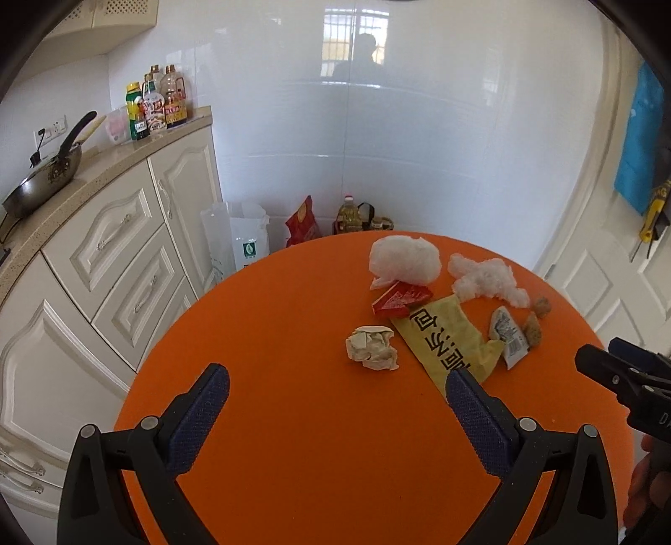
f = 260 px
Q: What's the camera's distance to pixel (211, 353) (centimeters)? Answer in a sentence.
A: The z-distance from the camera to pixel (211, 353) is 26.2 cm.
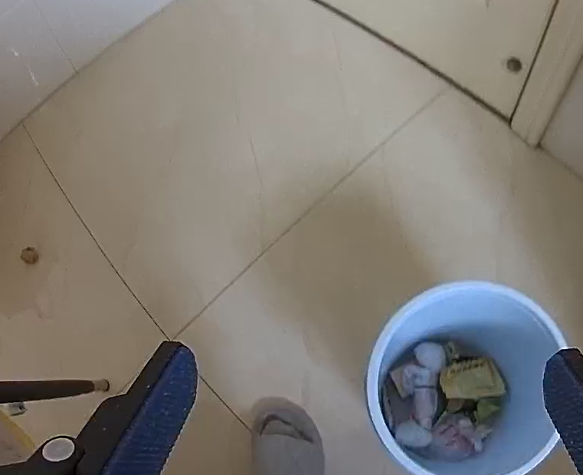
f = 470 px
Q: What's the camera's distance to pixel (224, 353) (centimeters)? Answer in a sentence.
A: The z-distance from the camera to pixel (224, 353) is 69.5 cm.
